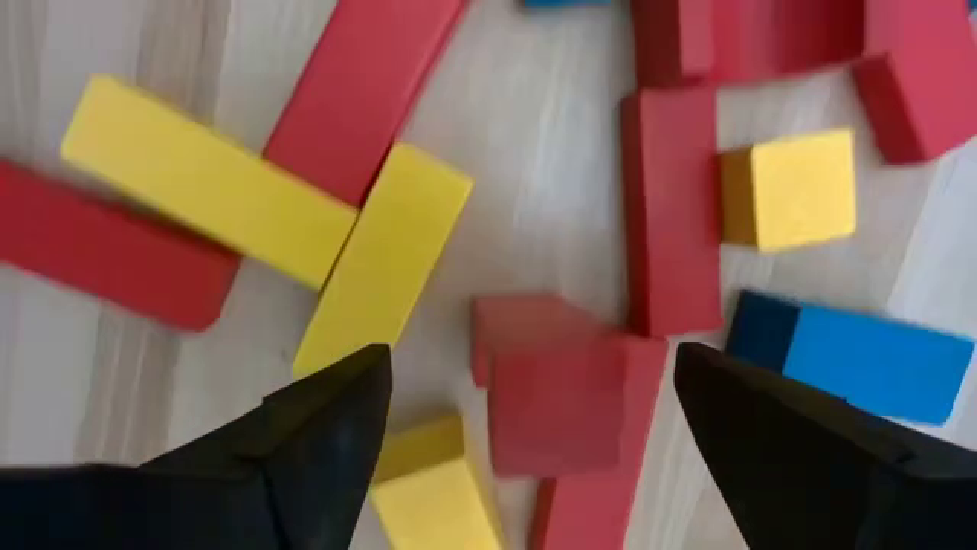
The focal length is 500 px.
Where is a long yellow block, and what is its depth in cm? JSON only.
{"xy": [429, 494], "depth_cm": 14.1}
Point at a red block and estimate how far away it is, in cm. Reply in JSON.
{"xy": [130, 260], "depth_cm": 13.7}
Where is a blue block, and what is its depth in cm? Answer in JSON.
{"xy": [880, 361], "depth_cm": 14.9}
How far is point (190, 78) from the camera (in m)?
0.141
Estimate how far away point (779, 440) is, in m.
0.074
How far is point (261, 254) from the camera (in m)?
0.139
